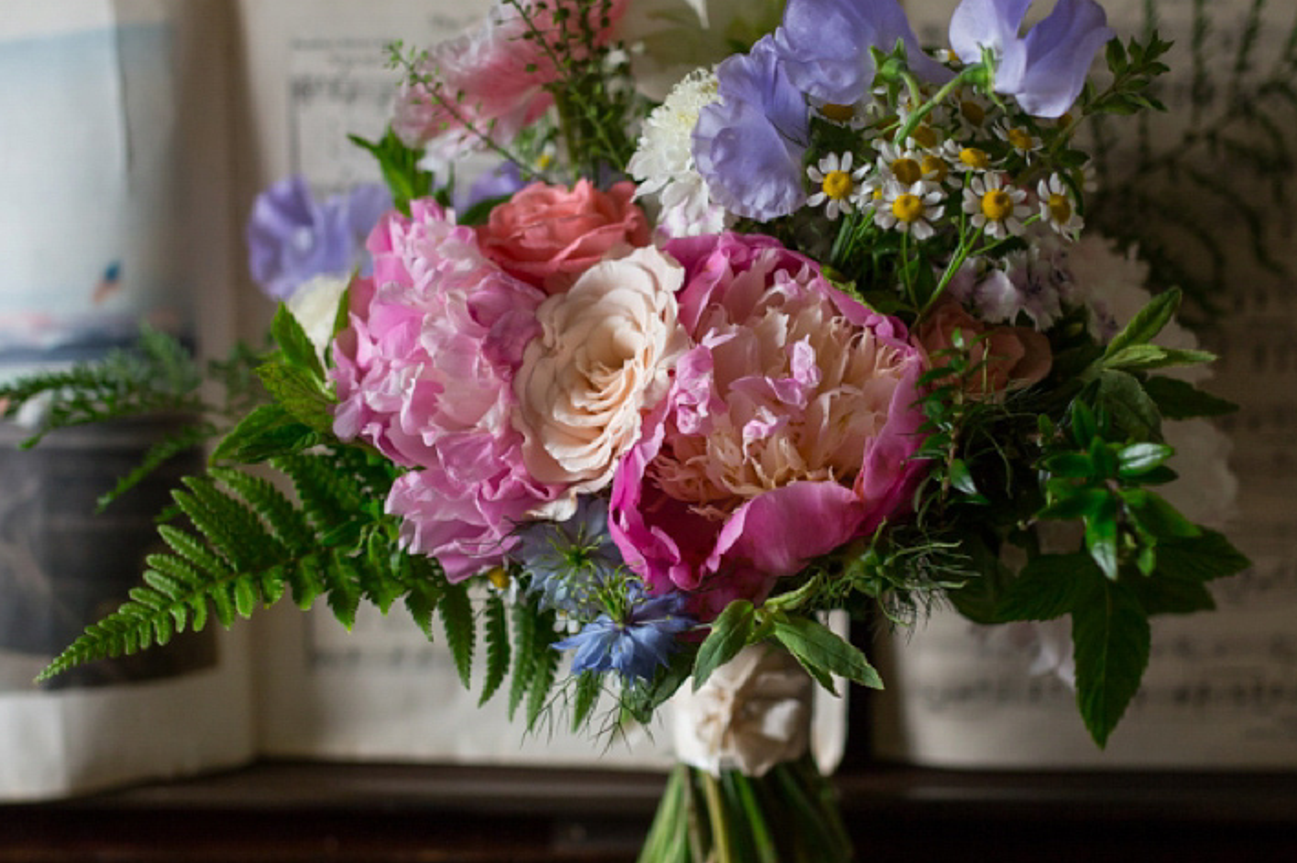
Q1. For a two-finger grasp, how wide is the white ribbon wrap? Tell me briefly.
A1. Something like 0.052 meters.

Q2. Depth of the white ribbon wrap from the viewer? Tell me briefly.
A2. 0.496 meters or so.

